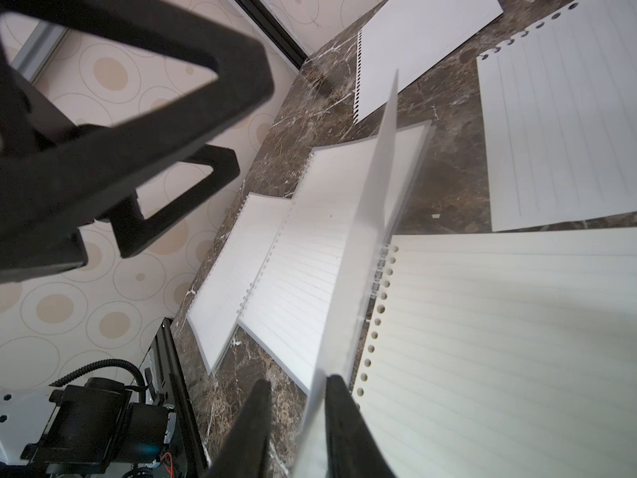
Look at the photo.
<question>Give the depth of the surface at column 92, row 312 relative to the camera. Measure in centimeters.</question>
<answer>54</answer>
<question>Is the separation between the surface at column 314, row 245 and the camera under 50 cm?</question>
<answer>yes</answer>
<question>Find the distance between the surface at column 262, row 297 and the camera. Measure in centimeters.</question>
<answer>34</answer>
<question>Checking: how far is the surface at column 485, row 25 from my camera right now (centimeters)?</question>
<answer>28</answer>
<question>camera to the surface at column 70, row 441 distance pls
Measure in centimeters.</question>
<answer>26</answer>
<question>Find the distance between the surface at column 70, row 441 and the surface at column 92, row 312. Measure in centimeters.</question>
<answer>36</answer>
